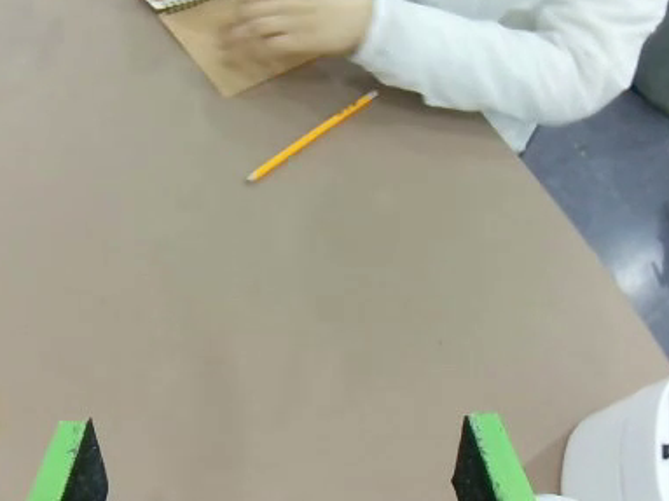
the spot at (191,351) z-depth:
19.4 inches
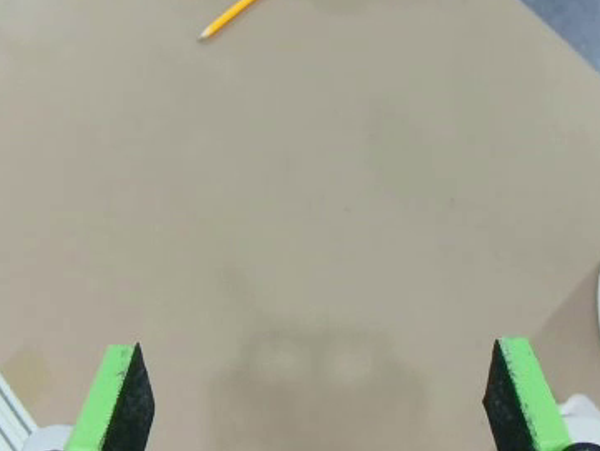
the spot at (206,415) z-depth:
18.2 inches
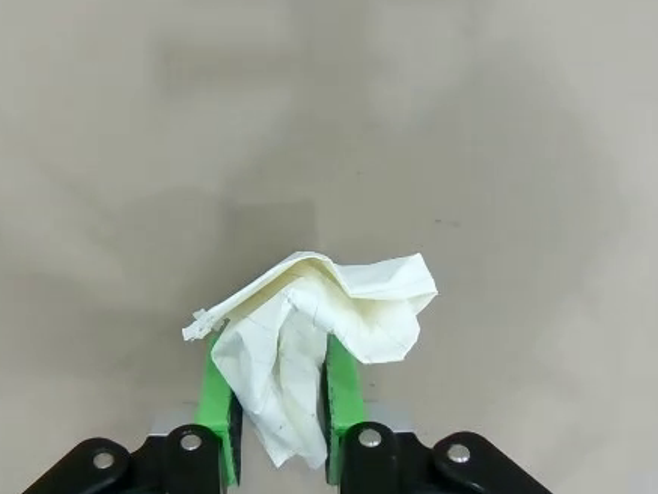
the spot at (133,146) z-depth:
5.3 inches
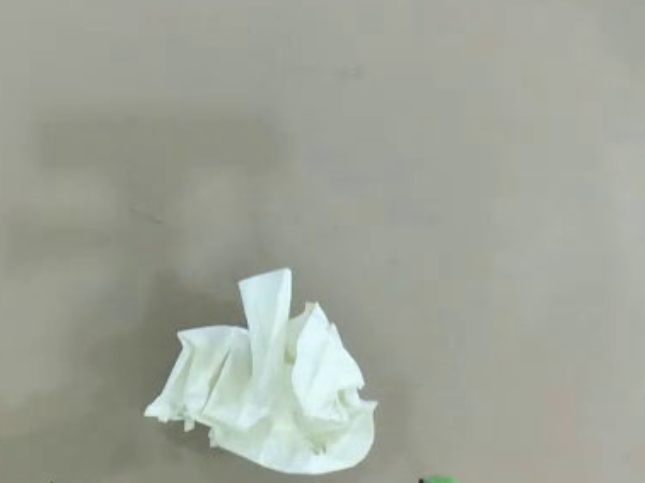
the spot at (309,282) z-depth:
8.2 inches
